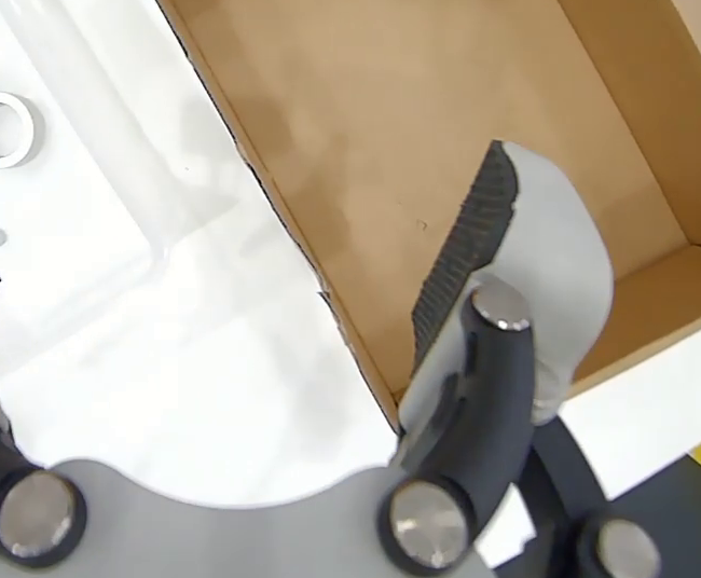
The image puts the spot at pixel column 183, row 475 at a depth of 37 centimeters.
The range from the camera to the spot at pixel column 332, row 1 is 29 centimeters.
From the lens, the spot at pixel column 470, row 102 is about 32 centimeters away.
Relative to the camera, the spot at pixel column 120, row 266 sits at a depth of 33 centimeters.
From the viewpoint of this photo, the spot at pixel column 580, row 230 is 10 centimeters away.
